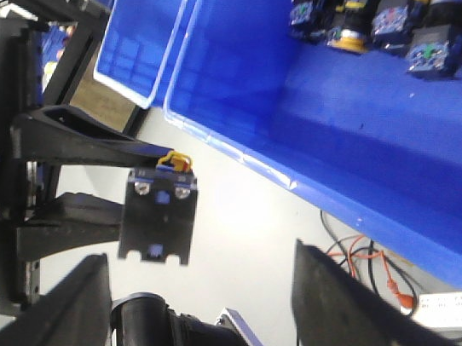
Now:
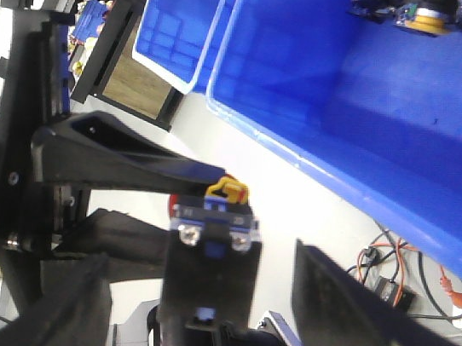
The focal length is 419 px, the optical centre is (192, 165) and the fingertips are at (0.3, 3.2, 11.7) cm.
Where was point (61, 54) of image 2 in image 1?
[36, 55]
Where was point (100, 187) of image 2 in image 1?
[69, 163]
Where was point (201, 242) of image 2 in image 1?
[151, 192]
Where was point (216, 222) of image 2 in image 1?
[163, 179]
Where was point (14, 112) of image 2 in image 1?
out of view
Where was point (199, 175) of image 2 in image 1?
[151, 151]
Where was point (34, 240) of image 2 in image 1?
[12, 210]
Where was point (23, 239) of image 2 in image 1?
[2, 208]
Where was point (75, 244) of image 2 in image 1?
[46, 215]
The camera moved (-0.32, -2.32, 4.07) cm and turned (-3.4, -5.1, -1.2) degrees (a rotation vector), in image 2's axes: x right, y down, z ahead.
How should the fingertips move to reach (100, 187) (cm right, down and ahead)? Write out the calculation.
Same point in image 1: (69, 163)
Lens distortion: small
Without the rotation = (69, 163) rotated by (3.4, 5.1, 1.2) degrees = (109, 136)
Parallax in y = 136 - 187 = -51 px
Pixels from centre = 136 - 165 = -29 px
Depth = (focal length * move down - pixels from centre * move ahead) / parallax = (419 * (-2.32) - (-29) * 4.07) / (-51) = (-972.08 - (-118.03)) / (-51) = -854.05 / (-51) = 16.7 cm
Right of the camera = (x - centre x) * depth / focal length = (100 - 192) * 16.7 / 419 = -3.7 cm
Down from the camera = (y - centre y) * depth / focal length = (187 - 165) * 16.7 / 419 = 0.9 cm
From the fingertips = (right, down, depth) - fingertips = (-3.7, 0.9, 16.7) - (0.3, 3.2, 11.7) = (-4.0, -2.3, 5.0) cm
Between the fingers? no
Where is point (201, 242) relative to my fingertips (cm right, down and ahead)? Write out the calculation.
Same point in image 1: (151, 192)
Lens distortion: small
Without the rotation = (151, 192) rotated by (3.4, 5.1, 1.2) degrees = (188, 167)
Parallax in y = 167 - 242 = -75 px
Pixels from centre = 167 - 165 = 2 px
Depth = (focal length * move down - pixels from centre * move ahead) / parallax = (419 * (-2.32) - 2 * 4.07) / (-75) = (-972.08 - 8.14) / (-75) = -980.22 / (-75) = 13.1 cm
Right of the camera = (x - centre x) * depth / focal length = (201 - 192) * 13.1 / 419 = 0.3 cm
Down from the camera = (y - centre y) * depth / focal length = (242 - 165) * 13.1 / 419 = 2.4 cm
From the fingertips = (right, down, depth) - fingertips = (0.3, 2.4, 13.1) - (0.3, 3.2, 11.7) = (0.0, -0.8, 1.4) cm
Between the fingers? no
